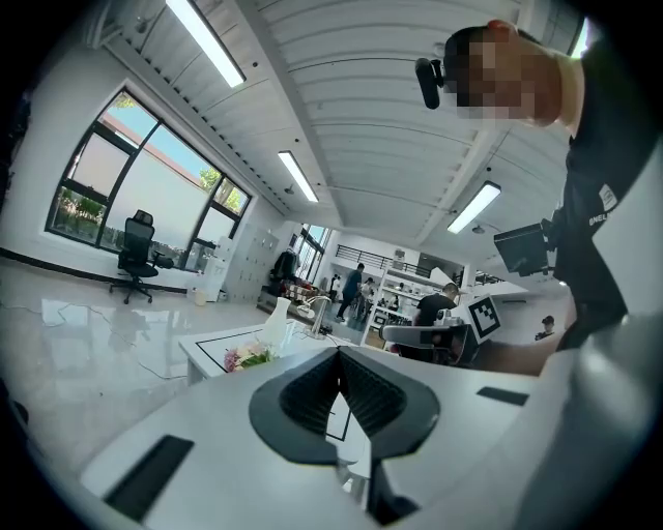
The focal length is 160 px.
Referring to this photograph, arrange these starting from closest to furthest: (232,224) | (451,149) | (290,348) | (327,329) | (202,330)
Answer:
(290,348), (327,329), (451,149), (202,330), (232,224)

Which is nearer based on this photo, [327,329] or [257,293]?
[327,329]

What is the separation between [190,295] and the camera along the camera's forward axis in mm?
2210

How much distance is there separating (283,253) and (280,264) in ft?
1.210

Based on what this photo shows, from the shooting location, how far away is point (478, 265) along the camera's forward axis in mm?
3040

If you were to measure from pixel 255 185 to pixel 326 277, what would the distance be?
3239mm

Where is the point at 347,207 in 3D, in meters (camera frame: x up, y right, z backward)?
(1.370, 0.307, -3.421)

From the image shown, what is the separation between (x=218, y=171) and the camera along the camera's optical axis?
2494 mm

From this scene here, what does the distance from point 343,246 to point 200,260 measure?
4.004 meters

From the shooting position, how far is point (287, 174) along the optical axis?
9.189ft

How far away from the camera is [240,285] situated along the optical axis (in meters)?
3.198

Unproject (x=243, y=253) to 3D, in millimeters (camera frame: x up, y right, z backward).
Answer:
(322, -1996, -3187)

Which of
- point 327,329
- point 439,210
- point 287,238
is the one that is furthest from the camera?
point 287,238

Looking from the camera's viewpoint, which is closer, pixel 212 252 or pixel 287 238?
pixel 212 252

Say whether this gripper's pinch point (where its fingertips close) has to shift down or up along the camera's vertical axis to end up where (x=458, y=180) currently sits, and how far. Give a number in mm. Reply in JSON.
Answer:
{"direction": "up", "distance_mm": 1116}

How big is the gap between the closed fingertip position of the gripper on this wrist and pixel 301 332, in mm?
896

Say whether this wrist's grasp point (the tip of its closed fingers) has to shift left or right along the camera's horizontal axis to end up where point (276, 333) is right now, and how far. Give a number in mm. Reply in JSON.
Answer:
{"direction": "left", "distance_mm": 252}

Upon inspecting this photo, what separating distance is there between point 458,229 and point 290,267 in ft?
13.681

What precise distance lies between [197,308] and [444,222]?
4629mm

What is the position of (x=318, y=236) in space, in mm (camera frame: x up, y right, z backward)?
(1000, -497, -4949)

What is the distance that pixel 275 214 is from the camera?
419.9 centimetres

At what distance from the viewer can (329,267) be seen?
4.950 meters

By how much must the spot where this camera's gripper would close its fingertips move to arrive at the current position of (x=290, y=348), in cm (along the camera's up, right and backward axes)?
(-31.8, -20.7, -54.8)

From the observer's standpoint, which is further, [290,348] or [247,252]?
[247,252]

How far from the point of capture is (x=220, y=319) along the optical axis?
7.006 feet

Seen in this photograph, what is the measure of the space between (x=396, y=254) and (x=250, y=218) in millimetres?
3537

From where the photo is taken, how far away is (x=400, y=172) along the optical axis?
1916 mm
